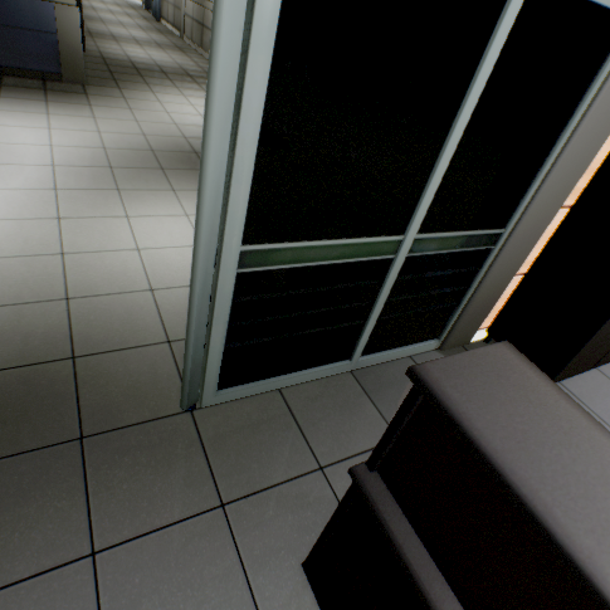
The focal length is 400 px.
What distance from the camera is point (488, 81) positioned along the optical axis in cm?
159

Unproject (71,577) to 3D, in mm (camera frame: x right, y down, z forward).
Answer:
(-829, 961, 1417)

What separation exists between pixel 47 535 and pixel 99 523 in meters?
0.18

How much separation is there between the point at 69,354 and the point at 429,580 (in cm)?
197

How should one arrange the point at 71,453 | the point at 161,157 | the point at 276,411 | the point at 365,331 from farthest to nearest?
1. the point at 161,157
2. the point at 365,331
3. the point at 276,411
4. the point at 71,453

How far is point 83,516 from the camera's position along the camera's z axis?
1.57 m

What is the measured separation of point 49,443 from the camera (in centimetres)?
174

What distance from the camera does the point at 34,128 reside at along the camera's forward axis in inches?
165

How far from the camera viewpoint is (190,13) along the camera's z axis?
10.2m

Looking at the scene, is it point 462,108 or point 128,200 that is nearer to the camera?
point 462,108

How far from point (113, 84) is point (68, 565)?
676cm

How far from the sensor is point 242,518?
1714 mm

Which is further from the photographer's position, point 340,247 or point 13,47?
point 13,47

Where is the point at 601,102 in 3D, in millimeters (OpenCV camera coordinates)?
(1384, -951, 1916)

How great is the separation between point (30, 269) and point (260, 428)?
6.02 ft

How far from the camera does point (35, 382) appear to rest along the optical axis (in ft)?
6.38

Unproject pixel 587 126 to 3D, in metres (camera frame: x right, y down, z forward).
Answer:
(1.37, -0.87, 1.99)

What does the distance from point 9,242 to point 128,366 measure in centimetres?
144

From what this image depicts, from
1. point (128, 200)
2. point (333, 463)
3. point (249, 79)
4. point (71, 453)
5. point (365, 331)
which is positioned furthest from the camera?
point (128, 200)

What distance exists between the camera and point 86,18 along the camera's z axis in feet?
33.3

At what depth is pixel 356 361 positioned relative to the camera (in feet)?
8.22

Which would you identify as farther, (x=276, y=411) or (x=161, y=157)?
(x=161, y=157)

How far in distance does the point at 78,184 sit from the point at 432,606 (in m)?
3.89
